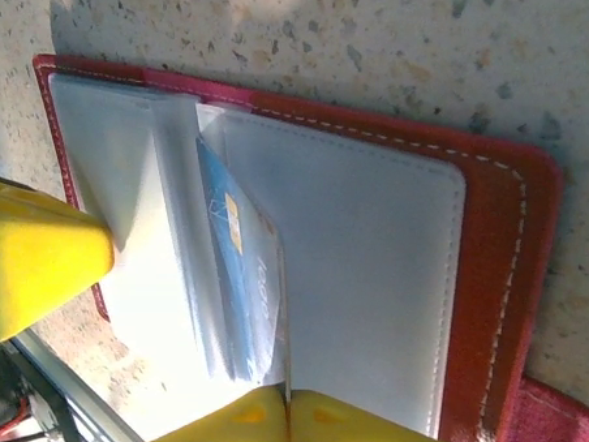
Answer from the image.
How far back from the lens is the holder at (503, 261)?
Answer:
75 millimeters.
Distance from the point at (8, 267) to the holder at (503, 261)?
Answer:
119 millimeters.
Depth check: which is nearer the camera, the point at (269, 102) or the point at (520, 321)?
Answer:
The point at (520, 321).
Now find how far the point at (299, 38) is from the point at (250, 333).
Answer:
68 millimeters.
